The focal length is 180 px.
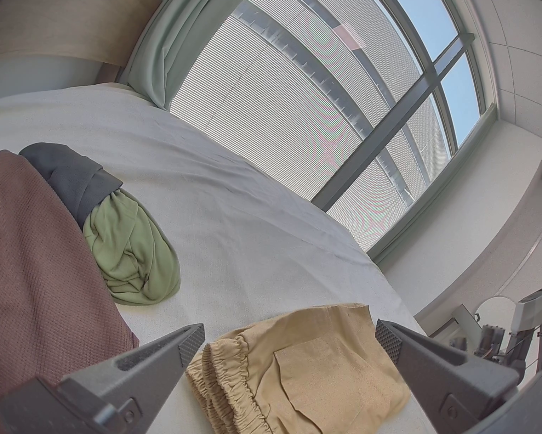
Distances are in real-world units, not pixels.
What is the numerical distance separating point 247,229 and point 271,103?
0.959 metres

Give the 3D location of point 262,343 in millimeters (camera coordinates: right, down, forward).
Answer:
(-10, 114, 144)

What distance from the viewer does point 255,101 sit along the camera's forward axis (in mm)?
1012

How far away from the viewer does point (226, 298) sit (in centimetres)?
23.5

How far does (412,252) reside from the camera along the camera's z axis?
164.8 cm

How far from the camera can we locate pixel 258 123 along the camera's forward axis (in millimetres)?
1095

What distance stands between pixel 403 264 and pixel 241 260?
207.7 cm

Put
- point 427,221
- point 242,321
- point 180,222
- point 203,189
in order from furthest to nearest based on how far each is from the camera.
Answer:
point 427,221 > point 203,189 > point 180,222 > point 242,321

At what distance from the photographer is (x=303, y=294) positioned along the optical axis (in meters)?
0.353

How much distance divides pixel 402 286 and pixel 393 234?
0.594 meters

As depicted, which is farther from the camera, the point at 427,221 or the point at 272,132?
the point at 427,221

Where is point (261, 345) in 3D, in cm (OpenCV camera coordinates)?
(-1.1, 11.5, 14.1)

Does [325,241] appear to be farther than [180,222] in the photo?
Yes

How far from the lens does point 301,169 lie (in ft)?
4.519

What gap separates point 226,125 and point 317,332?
1.138 metres

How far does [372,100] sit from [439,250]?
160.8 cm

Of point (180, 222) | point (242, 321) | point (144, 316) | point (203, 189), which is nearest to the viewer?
point (144, 316)

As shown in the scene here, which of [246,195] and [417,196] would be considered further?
[417,196]

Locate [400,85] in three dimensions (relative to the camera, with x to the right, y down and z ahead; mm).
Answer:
(1051, -1136, 1136)

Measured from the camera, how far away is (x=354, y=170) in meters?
1.358

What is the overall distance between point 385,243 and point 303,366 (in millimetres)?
2036

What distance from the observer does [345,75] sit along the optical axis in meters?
1.042

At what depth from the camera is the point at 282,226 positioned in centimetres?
57.6
